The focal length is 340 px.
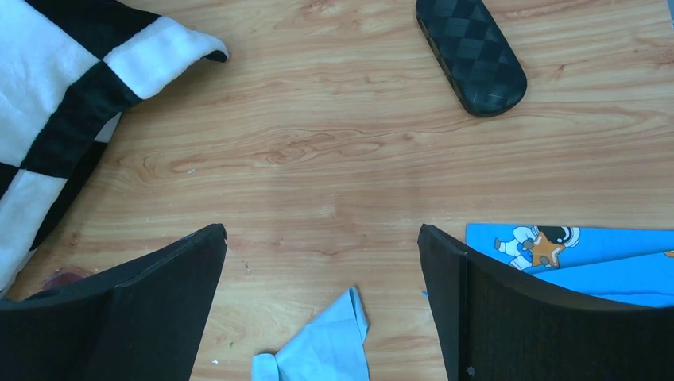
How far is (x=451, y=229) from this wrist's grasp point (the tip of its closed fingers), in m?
0.227

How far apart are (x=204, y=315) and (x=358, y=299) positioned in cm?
23.3

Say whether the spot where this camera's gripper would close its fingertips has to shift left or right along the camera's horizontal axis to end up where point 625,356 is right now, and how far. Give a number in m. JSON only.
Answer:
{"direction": "right", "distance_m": 0.047}

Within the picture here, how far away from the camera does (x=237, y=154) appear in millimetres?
407

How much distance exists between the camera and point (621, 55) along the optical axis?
0.337m

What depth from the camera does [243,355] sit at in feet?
1.172

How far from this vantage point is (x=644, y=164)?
314 millimetres

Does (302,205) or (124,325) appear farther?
(302,205)

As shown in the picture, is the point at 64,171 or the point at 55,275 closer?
the point at 64,171

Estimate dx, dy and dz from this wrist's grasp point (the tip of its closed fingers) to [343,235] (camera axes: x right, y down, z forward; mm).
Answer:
(16, 30, 211)

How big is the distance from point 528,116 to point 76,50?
446 millimetres

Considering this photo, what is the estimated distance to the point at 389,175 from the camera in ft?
1.191

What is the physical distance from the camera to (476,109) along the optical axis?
1.095 ft

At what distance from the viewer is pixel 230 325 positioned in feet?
1.203

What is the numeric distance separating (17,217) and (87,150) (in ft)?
0.336

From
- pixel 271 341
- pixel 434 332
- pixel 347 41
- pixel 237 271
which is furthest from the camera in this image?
pixel 347 41

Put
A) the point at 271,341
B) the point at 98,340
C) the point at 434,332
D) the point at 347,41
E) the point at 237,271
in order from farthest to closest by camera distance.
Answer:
1. the point at 347,41
2. the point at 237,271
3. the point at 271,341
4. the point at 434,332
5. the point at 98,340

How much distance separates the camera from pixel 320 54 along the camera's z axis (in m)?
0.410

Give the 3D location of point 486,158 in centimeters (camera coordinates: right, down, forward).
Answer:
(15.5, -3.1, 34.5)

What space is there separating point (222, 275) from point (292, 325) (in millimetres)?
98

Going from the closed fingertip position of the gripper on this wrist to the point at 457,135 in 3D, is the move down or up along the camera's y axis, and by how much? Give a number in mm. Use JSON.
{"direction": "up", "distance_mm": 75}

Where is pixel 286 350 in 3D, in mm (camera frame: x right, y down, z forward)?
(-48, 163, 343)

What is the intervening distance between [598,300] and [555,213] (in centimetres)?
29.1

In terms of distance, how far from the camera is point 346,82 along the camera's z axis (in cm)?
39.5

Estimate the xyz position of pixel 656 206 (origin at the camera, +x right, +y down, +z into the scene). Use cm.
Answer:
(29.0, 1.6, 30.5)

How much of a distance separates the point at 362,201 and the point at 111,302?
11.83 inches
